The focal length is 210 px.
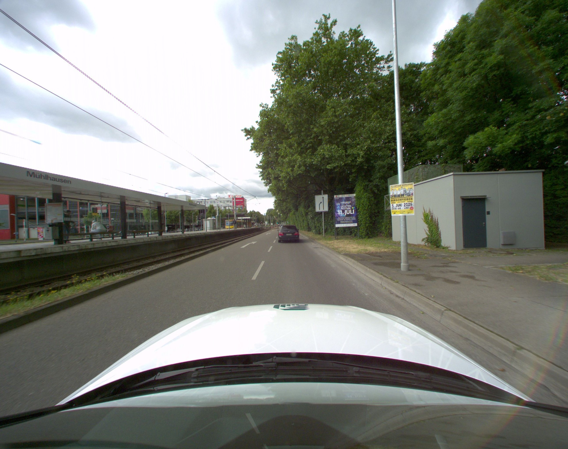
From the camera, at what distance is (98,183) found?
9913 millimetres

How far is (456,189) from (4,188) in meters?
18.6

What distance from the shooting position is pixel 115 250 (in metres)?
11.0

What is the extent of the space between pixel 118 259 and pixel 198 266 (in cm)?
642

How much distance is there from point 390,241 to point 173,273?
12.7 metres

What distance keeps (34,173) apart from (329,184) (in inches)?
825

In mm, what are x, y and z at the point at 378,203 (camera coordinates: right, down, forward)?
(8185, -1768, 19162)

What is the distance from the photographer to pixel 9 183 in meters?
7.54

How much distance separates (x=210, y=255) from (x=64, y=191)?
6833 mm

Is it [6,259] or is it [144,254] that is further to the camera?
[144,254]

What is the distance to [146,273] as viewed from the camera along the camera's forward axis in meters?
6.47

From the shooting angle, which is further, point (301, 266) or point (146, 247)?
point (146, 247)

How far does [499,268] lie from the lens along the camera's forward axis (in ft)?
18.3

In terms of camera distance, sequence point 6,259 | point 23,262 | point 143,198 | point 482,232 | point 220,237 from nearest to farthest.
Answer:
point 6,259
point 23,262
point 482,232
point 143,198
point 220,237

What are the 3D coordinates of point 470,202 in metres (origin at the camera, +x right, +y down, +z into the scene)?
(8.11, -0.94, 9.47)

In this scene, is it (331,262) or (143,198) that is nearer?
(331,262)

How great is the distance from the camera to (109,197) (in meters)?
11.4

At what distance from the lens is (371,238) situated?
54.4 ft

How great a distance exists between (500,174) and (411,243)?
16.3ft

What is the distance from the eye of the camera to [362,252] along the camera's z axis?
9.51m

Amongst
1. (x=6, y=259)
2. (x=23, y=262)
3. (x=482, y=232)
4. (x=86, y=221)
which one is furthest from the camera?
(x=86, y=221)

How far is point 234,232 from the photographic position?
34.8 meters

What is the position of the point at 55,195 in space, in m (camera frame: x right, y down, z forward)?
(-10.81, -1.26, 9.87)
